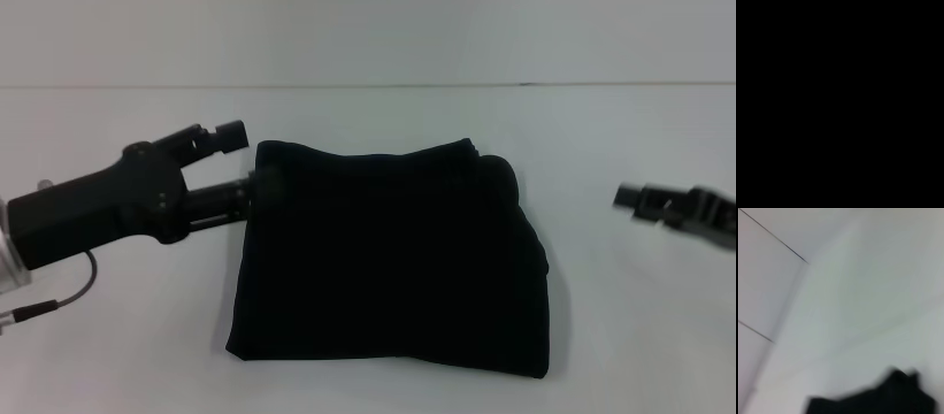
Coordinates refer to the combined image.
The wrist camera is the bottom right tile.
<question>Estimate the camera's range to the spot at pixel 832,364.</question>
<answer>52.2 centimetres</answer>
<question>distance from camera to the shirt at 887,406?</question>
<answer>35.9 centimetres</answer>
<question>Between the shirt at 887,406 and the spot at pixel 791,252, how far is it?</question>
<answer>93.7 centimetres</answer>
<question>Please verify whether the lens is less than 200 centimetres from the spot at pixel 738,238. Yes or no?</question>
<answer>yes</answer>
